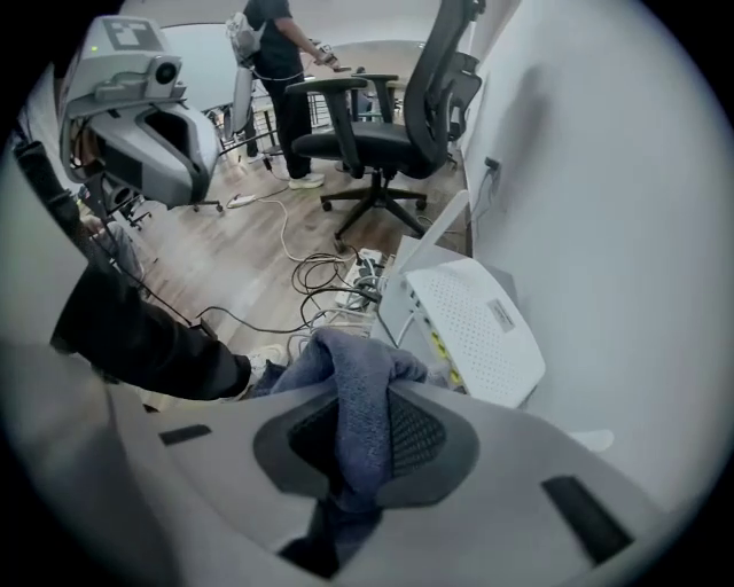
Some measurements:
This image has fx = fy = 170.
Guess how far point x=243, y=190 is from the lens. 1.224 metres
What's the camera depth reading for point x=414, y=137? 0.414 metres
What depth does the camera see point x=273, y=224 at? 0.945 metres
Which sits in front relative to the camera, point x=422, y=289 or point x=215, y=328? point x=422, y=289
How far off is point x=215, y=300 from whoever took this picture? 0.650 metres
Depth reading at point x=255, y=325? 0.607 metres
